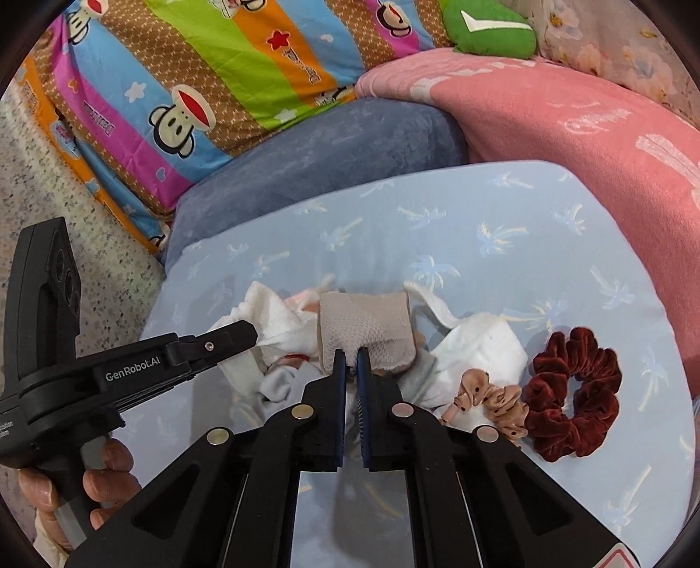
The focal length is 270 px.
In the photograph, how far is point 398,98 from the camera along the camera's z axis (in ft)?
1.873

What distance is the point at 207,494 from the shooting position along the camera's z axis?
43 millimetres

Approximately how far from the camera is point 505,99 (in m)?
0.313

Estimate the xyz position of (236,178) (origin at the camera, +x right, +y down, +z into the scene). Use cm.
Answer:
(-27.9, -27.9, 57.3)

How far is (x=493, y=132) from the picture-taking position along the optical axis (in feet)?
1.212

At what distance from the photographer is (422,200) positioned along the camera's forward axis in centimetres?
28.0

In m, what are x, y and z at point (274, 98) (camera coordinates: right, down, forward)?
(-0.223, -0.563, 0.609)

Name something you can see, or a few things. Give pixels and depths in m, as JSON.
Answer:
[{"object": "dark red velvet scrunchie", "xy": [573, 393], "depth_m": 0.125}, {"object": "beige dotted scrunchie", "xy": [490, 402], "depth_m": 0.121}, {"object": "white scrap", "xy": [276, 315], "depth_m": 0.177}]

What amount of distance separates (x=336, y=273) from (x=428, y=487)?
0.222 meters

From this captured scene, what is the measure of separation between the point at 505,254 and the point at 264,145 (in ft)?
2.437

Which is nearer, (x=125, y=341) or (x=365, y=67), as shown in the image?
(x=125, y=341)

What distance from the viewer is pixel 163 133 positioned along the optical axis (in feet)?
1.688

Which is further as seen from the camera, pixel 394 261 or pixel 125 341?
pixel 125 341

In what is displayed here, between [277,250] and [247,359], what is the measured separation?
0.189m

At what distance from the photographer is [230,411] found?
0.208 m

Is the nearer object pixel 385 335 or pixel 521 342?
pixel 385 335

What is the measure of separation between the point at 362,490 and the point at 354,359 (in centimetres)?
10.0

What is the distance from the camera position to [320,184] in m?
0.481
